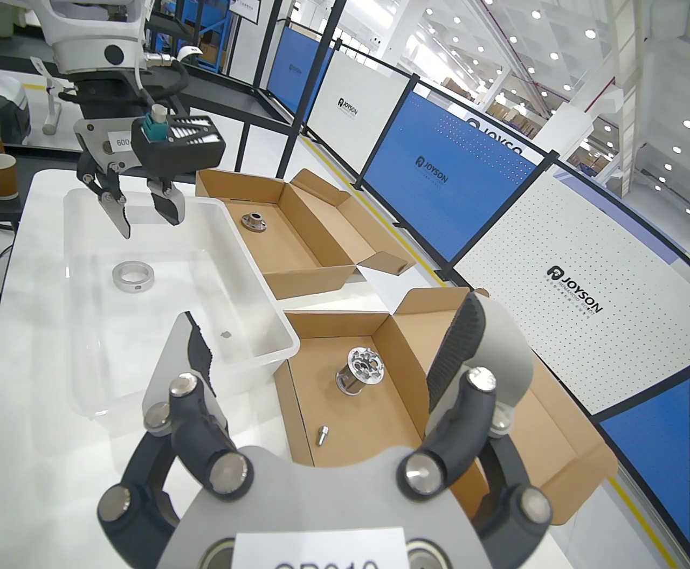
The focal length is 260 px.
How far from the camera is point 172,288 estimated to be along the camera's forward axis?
0.36 m

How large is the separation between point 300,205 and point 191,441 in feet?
2.04

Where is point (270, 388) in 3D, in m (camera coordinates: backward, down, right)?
(-0.327, 0.136, -0.086)

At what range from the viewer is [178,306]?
0.35m

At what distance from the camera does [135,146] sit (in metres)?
0.21

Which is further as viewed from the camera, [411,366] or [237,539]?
[411,366]

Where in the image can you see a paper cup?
(5, 174)

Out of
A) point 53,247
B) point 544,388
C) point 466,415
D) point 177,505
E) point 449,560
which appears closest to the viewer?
point 449,560

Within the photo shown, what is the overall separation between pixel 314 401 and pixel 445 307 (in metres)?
0.29

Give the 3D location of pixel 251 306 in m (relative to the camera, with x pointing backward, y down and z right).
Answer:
(-0.347, 0.036, -0.117)

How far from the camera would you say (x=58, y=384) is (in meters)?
0.24

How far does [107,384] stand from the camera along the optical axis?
0.841 feet

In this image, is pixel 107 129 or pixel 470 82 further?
pixel 470 82

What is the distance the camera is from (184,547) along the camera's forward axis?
0.147 feet

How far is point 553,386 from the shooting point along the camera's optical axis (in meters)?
0.40

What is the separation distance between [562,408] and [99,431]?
1.956 feet

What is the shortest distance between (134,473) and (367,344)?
410 mm

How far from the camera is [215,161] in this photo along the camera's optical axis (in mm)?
232

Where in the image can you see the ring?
(133,275)
